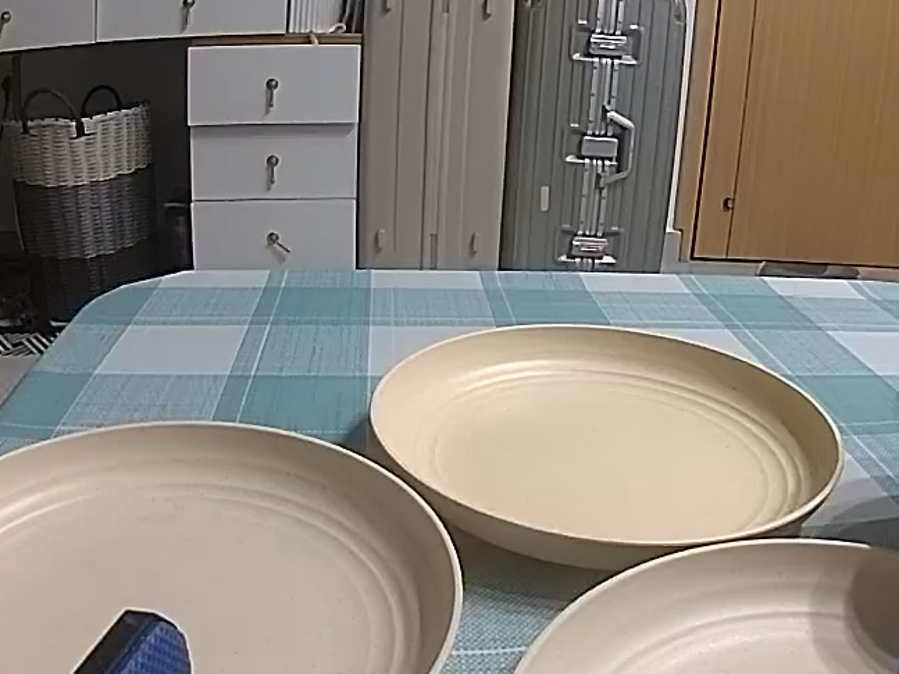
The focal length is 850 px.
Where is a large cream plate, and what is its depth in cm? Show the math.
Position in the image: (574, 445)
Opposite edges: (372, 411), (833, 484)
Span in the image = √((833 − 372)² + (484 − 411)²) = 467 px
Real span ≈ 22.5 cm
Distance = focal length × real span / span in the image = 850 × 22.5 / 467 = 41.0 cm
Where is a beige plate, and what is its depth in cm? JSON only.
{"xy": [311, 582], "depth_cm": 30.4}
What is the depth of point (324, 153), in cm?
192.7
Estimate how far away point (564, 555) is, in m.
0.32
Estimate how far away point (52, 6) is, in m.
1.65
